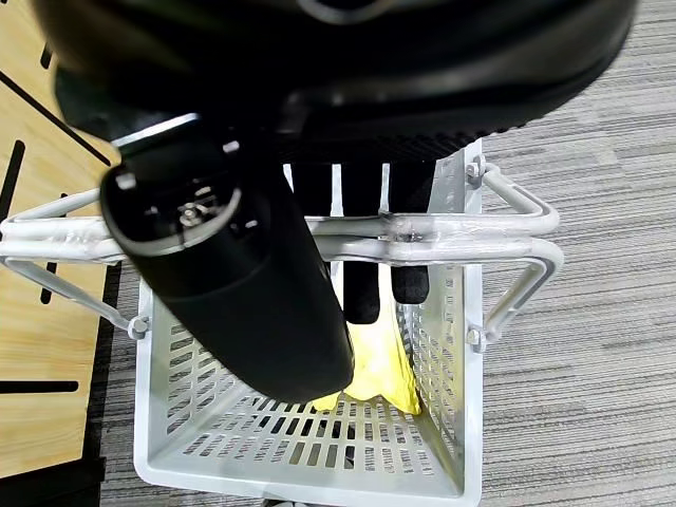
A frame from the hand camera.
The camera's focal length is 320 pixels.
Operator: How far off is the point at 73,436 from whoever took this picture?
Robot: That's 505 millimeters.
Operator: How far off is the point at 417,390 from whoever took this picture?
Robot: That's 362 millimeters.
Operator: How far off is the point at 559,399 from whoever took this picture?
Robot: That's 536 millimeters.
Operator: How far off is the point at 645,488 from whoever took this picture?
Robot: That's 483 millimeters.
